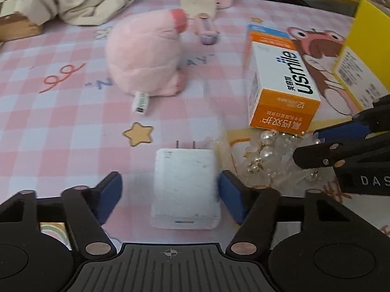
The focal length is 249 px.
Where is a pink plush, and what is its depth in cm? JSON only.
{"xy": [146, 56], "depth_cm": 20.1}
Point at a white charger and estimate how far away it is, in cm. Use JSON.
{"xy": [185, 187], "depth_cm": 13.5}
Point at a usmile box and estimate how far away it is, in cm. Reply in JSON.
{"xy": [281, 83], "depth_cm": 18.3}
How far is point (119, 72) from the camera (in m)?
0.212
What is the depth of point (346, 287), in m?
0.037
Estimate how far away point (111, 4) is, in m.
0.365
